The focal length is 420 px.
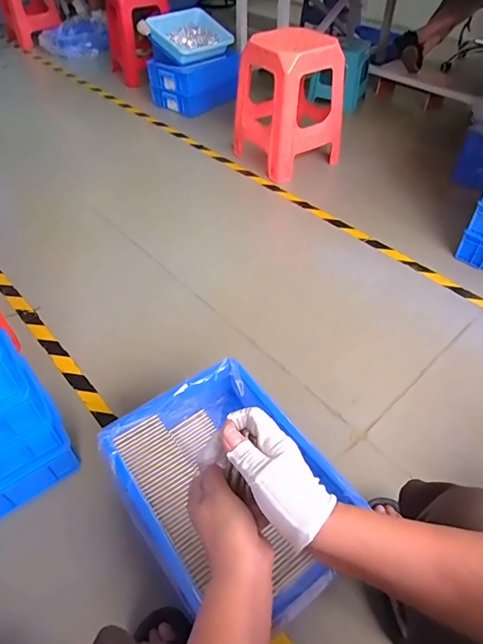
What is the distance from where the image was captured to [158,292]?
126.8cm

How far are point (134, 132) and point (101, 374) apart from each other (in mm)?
1398

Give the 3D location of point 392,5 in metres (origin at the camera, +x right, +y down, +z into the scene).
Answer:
(0.823, -1.722, 2.283)

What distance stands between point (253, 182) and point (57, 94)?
1.370 m

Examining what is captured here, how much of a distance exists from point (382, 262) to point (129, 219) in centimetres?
114.2

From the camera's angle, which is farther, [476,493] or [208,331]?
[208,331]

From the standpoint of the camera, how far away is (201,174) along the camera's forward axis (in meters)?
1.851

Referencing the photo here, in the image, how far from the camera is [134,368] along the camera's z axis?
3.697 ft

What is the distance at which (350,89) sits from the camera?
203.0cm

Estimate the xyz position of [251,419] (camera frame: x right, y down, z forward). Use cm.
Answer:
(1.0, 9.4, 40.1)

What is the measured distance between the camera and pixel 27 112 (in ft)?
7.175

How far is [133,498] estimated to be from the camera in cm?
68.8

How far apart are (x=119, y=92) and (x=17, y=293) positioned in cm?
154.5

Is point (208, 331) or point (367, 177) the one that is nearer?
point (208, 331)

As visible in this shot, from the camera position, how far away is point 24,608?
30.46 inches

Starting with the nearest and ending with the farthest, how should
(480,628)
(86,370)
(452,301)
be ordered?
(480,628), (86,370), (452,301)

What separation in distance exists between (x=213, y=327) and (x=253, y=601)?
0.892m

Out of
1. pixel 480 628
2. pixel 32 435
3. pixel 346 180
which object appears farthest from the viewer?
pixel 346 180

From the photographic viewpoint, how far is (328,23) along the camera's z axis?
7.603ft

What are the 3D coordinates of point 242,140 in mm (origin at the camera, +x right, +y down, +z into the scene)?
(4, -772, 1780)

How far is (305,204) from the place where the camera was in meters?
1.554

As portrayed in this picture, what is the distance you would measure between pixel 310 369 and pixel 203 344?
303 mm

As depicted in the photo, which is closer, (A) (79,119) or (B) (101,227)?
(B) (101,227)
